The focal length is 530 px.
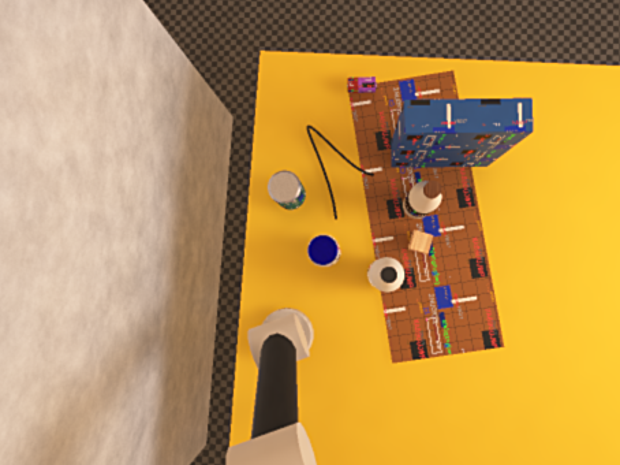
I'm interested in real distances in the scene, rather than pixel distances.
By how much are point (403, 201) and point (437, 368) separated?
359 millimetres

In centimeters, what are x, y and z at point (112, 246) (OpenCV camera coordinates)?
(-35.6, 2.5, 97.4)

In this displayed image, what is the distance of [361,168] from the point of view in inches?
45.62

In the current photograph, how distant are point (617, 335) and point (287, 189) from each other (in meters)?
0.75

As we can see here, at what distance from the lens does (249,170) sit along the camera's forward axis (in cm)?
179.7

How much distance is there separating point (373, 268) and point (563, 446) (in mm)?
554

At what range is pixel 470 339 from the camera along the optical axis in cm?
112.0

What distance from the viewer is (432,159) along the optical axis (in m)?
1.07

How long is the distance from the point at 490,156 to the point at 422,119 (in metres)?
0.25

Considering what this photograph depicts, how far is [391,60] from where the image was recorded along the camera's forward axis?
46.36 inches

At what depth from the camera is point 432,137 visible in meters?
0.89

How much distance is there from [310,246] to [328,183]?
19.5 centimetres

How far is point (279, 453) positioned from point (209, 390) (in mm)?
1166

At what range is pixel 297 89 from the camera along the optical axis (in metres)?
1.19

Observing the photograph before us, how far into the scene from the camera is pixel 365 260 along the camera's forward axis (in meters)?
1.15

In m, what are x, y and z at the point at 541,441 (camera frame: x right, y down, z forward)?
(0.477, 0.428, 1.098)

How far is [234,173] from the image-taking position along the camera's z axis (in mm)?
1800

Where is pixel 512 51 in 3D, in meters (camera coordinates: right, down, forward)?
(0.681, -0.608, 1.757)
